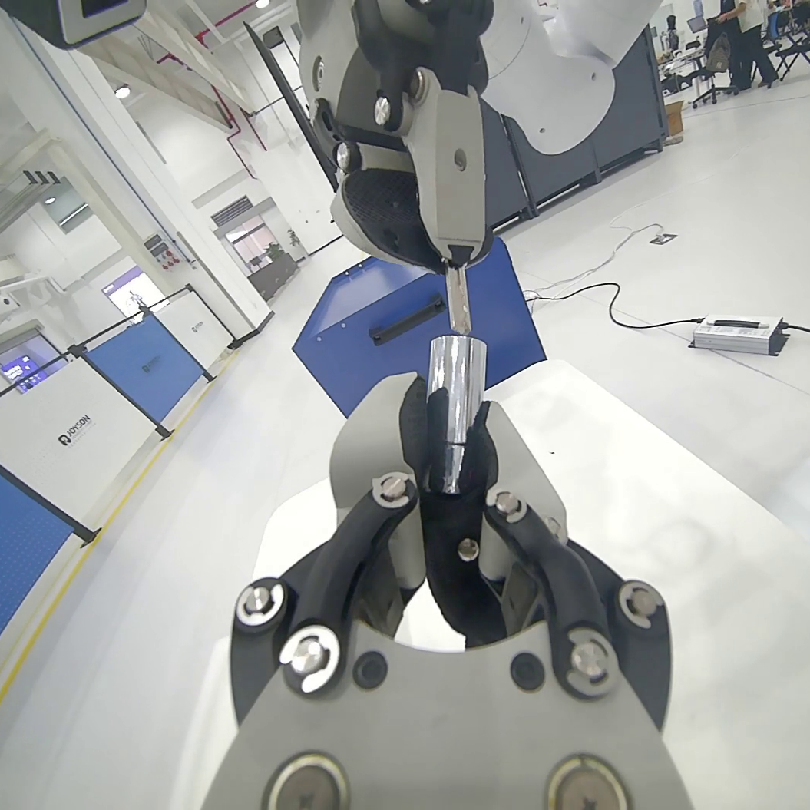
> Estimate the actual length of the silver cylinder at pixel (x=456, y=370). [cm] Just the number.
4.9
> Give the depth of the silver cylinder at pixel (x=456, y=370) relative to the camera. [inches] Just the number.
4.6
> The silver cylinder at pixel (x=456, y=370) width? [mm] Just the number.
15
